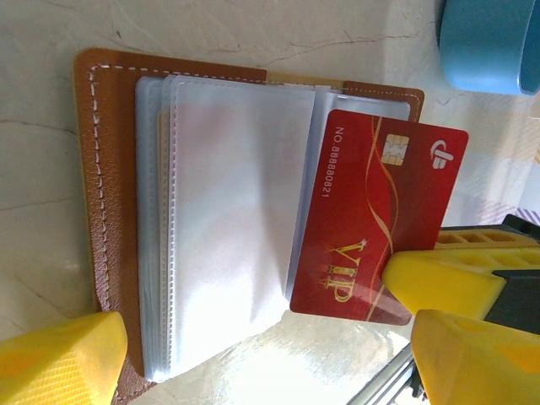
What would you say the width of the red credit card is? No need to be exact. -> Around 5 cm.
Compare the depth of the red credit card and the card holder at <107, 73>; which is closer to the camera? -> The card holder.
